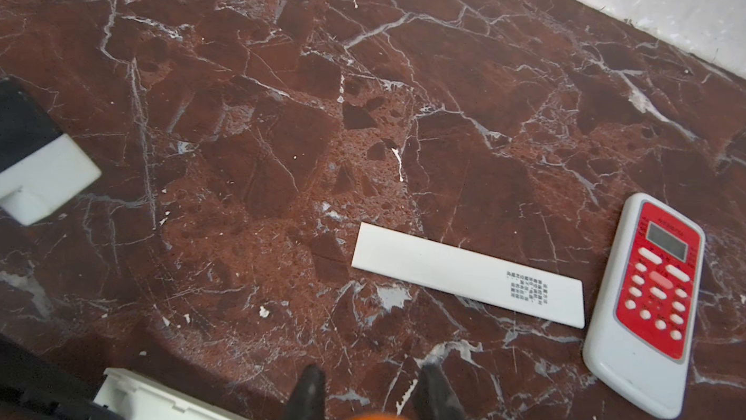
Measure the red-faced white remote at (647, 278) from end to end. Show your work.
Actual size: about 13.3 cm
Opposite edges: (629, 400), (660, 202)
Size in the image = sqrt((660 - 629)^2 + (400 - 202)^2) = 200 px
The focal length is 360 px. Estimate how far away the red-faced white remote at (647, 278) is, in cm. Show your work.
Distance from the camera = focal length * actual size / size in the image = 360 * 13.3 / 200 = 23.9 cm
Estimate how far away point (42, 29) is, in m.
0.28
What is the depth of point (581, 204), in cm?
27.2
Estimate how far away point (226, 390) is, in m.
0.19
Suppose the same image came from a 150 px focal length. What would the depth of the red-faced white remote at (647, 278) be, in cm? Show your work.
Distance from the camera = focal length * actual size / size in the image = 150 * 13.3 / 200 = 10.0 cm
